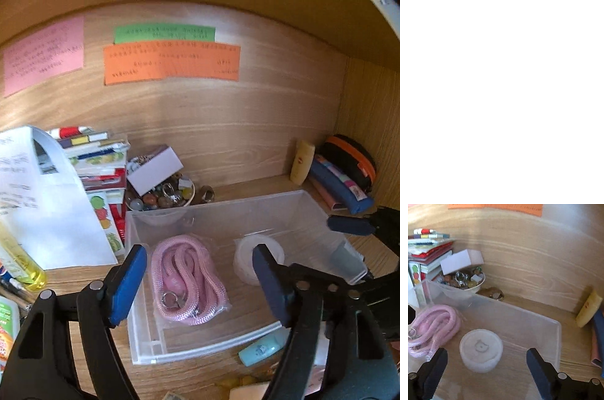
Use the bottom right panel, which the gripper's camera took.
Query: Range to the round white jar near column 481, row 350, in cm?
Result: Around 16.9cm
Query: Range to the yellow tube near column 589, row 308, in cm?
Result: Around 25.5cm
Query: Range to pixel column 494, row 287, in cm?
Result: Around 31.9cm
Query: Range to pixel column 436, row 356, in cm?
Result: Around 8.3cm
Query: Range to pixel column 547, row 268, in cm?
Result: Around 28.0cm
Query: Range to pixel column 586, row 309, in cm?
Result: Around 26.6cm
